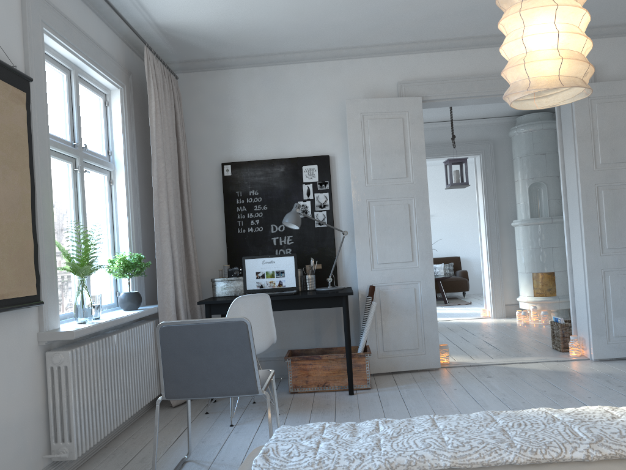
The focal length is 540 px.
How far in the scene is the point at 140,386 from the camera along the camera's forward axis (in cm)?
361

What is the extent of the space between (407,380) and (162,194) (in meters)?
2.39

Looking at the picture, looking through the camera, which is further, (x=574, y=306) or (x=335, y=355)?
(x=574, y=306)

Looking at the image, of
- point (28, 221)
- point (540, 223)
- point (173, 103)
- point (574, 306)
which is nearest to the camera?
point (28, 221)

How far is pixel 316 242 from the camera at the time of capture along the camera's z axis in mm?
4703

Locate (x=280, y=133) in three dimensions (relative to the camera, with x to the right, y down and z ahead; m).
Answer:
(-0.29, -0.98, 4.79)

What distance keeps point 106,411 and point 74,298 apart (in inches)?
26.3

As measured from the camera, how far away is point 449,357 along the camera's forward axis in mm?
5117

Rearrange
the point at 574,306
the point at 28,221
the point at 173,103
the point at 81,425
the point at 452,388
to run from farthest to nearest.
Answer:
the point at 574,306
the point at 173,103
the point at 452,388
the point at 81,425
the point at 28,221

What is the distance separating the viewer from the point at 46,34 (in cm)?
298

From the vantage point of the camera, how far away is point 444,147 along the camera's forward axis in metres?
7.68

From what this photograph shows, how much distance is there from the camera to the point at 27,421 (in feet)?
8.37

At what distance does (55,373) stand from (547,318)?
582 cm

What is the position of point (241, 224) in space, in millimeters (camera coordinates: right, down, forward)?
(-623, -175, 4741)

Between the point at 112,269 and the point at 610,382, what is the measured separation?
3610mm

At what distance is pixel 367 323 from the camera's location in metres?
4.31

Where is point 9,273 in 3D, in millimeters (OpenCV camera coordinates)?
(-1364, 130, 2436)

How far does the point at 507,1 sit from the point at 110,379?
281cm

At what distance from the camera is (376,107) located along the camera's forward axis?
15.2 ft

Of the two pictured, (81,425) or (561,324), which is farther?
(561,324)

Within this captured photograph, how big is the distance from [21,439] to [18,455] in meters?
0.07

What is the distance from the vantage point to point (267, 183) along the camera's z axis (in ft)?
15.5
